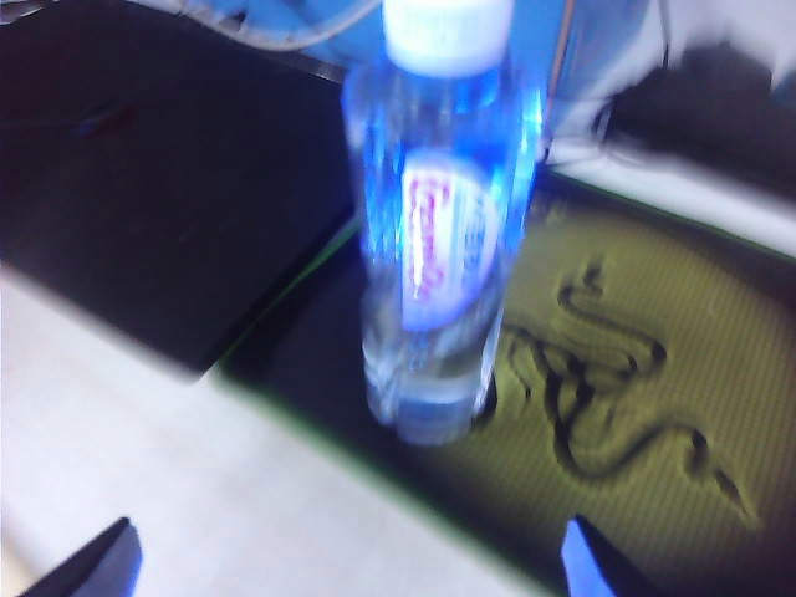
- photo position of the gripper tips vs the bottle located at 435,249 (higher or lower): lower
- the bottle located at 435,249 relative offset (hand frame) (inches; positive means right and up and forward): [+0.6, +0.2, +3.5]
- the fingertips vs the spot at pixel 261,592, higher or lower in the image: higher
